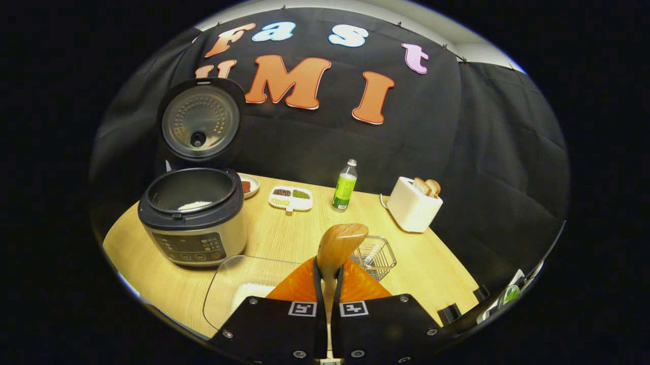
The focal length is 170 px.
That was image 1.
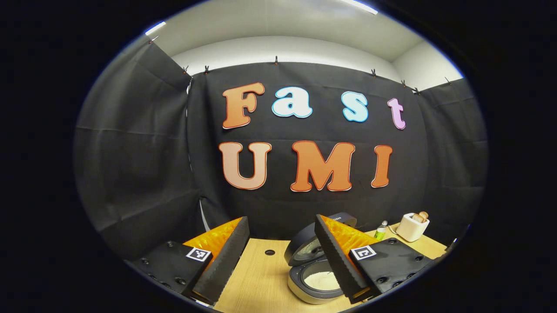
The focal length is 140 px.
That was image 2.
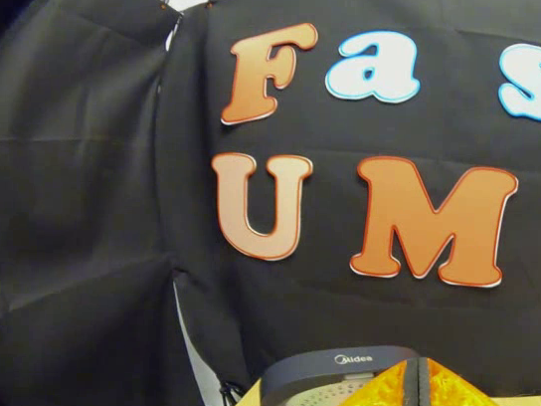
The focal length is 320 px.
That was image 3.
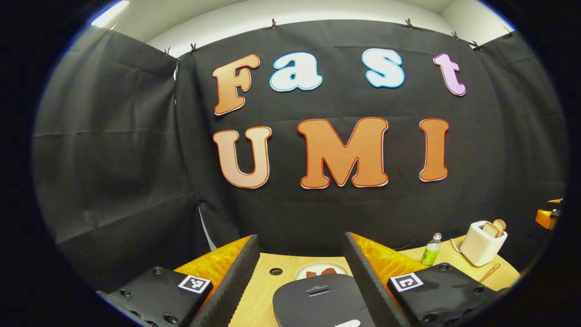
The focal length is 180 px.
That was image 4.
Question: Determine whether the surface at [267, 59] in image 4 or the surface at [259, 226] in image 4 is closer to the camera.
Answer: the surface at [267, 59] in image 4

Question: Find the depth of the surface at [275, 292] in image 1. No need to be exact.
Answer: 0.08 m

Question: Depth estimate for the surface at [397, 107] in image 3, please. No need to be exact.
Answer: 0.69 m

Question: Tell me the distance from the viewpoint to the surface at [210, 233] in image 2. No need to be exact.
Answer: 0.10 m

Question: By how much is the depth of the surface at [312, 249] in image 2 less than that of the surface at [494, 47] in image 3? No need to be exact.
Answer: 0.21 m

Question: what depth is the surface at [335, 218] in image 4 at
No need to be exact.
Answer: 0.76 m

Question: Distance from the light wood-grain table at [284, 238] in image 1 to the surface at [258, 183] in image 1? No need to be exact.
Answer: 0.34 m

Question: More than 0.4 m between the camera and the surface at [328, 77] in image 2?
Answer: yes

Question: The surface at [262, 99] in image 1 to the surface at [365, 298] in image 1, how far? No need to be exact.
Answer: 0.82 m

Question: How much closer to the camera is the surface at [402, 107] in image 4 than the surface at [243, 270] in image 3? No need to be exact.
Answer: 0.35 m

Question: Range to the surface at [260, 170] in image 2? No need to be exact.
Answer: 0.81 m

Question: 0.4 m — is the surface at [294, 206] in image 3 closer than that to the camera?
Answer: no

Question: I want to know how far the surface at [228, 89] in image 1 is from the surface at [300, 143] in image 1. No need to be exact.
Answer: 0.50 m

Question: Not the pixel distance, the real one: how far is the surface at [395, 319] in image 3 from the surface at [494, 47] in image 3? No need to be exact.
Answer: 0.85 m

